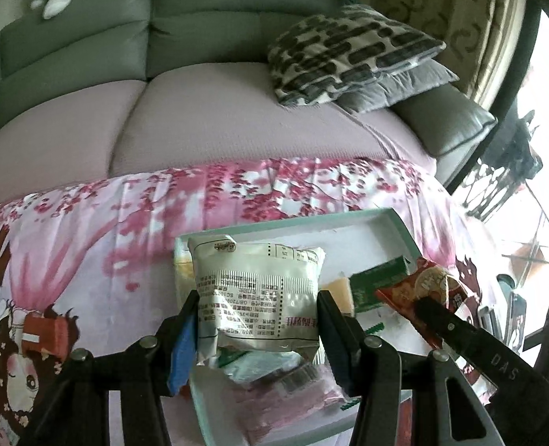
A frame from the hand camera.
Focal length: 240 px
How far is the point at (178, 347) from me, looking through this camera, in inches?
approximately 2.8 in

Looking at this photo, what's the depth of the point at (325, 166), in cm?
approximately 39.9 cm

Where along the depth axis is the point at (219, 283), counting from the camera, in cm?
approximately 10.2 cm

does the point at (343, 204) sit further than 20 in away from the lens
no

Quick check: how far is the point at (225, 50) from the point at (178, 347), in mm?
approximately 890 mm

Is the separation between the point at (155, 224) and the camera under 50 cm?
yes

